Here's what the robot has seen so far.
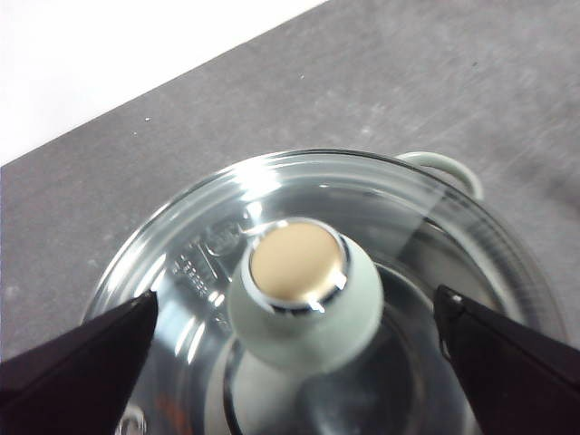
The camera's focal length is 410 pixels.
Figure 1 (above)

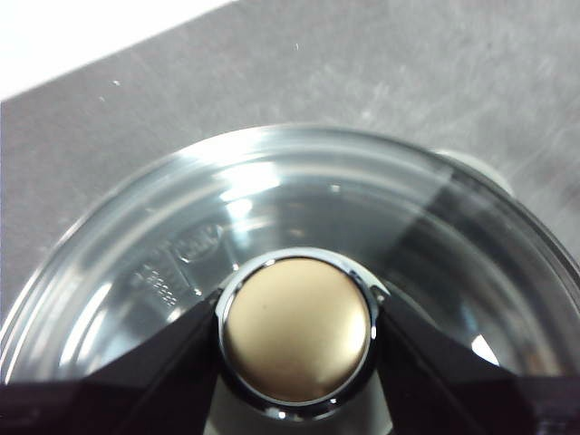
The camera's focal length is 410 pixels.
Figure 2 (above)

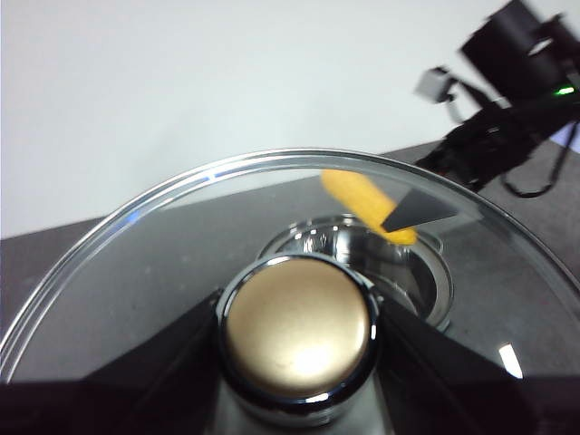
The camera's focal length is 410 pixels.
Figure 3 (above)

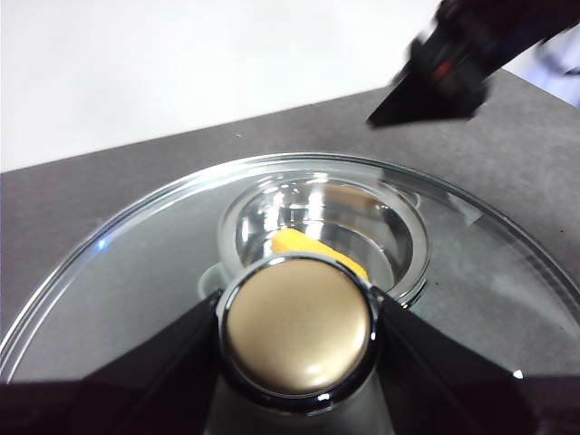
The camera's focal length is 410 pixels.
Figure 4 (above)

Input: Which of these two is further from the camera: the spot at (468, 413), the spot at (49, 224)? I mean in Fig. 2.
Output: the spot at (49, 224)
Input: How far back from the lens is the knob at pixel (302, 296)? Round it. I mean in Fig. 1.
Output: 16 cm
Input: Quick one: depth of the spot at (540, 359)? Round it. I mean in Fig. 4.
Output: 50 cm
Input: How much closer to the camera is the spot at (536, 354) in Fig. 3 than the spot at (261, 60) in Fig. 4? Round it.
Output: 25 cm
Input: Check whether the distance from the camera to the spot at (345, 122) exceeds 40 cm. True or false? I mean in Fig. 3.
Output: true
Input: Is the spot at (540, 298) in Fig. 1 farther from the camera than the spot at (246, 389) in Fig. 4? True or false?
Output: true
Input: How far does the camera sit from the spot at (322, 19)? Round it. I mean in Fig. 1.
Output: 66 cm
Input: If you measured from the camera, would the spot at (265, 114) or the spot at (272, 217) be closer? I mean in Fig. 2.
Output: the spot at (272, 217)
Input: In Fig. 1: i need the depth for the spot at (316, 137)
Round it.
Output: 50 cm
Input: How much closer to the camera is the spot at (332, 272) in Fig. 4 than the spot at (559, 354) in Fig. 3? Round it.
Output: 44 cm
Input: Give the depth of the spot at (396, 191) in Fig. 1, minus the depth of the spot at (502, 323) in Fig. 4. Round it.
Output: -26 cm
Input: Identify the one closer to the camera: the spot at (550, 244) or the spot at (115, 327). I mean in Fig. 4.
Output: the spot at (115, 327)
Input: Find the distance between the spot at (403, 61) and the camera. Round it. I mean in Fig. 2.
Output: 49 cm
